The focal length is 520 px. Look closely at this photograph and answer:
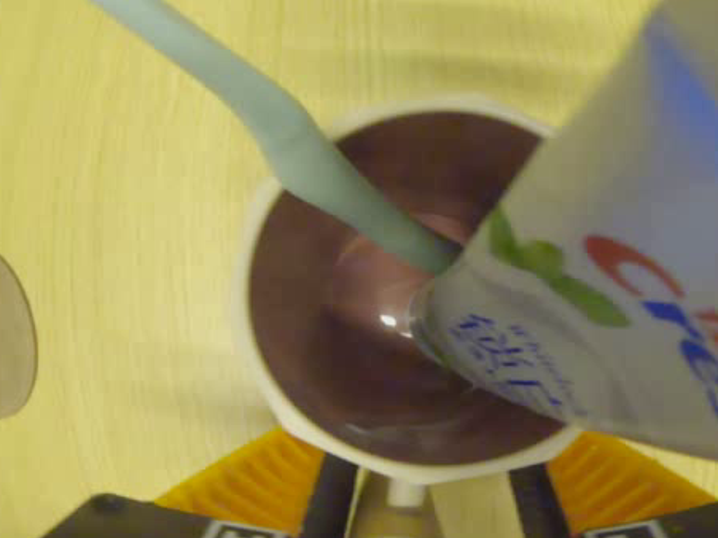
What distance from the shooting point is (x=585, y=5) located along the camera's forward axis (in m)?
0.196

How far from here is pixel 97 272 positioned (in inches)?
8.06

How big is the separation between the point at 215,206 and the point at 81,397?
12.0 cm

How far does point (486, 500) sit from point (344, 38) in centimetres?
23.4

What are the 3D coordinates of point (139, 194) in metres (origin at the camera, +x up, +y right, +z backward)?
(0.032, -0.097, -0.206)

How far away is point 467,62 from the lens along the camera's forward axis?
7.87 inches

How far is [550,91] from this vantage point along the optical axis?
195 millimetres

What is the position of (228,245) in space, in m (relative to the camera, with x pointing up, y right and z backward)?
(0.009, -0.053, -0.201)

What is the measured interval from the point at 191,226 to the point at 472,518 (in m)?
0.178

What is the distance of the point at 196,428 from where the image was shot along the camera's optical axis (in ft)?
0.647

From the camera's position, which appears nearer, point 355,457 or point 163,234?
point 355,457

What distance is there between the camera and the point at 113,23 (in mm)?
215

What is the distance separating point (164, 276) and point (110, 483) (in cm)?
11.9

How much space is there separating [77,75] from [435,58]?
0.596ft

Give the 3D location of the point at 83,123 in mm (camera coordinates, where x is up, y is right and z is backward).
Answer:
(71, -137, -211)

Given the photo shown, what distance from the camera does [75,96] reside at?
213 millimetres

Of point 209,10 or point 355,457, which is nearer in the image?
point 355,457

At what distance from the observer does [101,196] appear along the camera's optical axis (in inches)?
8.15

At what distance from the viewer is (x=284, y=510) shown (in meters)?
0.093

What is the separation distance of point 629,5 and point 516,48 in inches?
2.88
